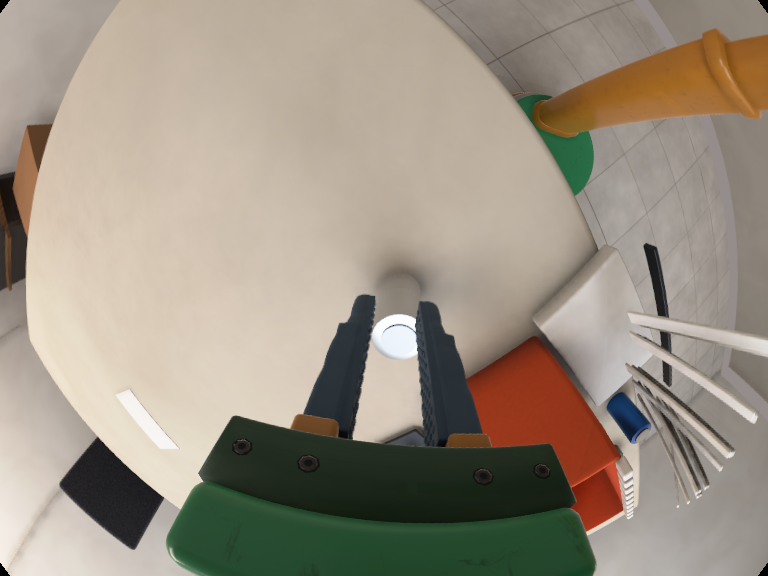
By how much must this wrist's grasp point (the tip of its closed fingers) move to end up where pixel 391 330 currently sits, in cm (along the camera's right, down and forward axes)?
(-0.1, 1.8, 4.3)

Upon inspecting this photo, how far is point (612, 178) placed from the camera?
858 millimetres

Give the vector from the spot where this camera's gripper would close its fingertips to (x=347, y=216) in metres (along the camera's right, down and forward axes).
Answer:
(-0.043, -0.084, 0.105)

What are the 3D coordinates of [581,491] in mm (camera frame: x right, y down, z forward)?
(262, 270, 244)

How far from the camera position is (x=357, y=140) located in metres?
0.245

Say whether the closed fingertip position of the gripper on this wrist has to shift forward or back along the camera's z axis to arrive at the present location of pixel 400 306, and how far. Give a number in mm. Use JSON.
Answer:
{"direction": "forward", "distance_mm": 52}

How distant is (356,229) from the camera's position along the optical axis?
0.276 m

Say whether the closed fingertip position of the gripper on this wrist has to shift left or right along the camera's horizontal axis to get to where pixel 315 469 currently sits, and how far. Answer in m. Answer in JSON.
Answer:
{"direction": "left", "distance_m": 0.021}

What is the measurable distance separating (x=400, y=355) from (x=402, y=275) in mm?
90

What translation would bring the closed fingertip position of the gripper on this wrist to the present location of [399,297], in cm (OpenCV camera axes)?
(0.6, -0.6, 6.7)

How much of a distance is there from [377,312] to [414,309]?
30mm

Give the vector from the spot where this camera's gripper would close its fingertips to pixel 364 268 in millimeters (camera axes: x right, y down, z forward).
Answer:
(-27, -34, 123)

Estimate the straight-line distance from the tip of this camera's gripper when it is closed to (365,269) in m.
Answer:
0.130

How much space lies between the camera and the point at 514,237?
269mm

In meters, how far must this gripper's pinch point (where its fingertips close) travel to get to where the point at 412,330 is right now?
0.048

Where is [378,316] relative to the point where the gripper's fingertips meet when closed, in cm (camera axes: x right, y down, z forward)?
(-1.1, 0.9, 5.3)

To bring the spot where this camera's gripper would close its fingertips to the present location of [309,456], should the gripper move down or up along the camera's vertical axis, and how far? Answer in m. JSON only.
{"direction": "down", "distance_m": 0.022}

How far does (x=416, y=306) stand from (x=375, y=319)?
1.39 inches

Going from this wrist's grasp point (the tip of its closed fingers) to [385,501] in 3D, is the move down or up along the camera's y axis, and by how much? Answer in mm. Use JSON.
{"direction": "down", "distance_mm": 27}

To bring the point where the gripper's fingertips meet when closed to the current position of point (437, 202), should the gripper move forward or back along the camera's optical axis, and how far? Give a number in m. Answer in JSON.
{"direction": "forward", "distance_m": 0.095}
